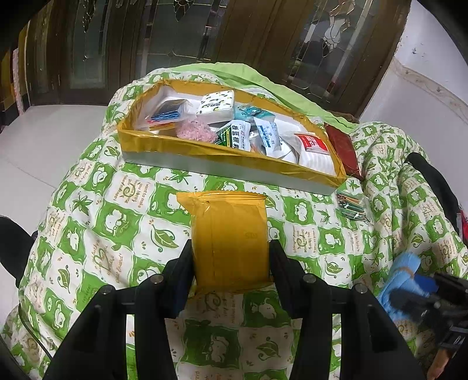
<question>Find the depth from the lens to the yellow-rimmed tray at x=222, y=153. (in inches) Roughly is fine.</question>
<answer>about 7 inches</answer>
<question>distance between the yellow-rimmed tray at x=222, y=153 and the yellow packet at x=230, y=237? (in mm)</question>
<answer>about 93 millimetres</answer>
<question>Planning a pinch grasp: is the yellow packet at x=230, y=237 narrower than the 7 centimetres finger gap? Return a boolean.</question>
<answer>true</answer>
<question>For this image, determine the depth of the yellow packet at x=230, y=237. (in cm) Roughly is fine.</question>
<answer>about 10 centimetres</answer>
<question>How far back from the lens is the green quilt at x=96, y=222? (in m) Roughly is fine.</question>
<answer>about 0.13 metres</answer>
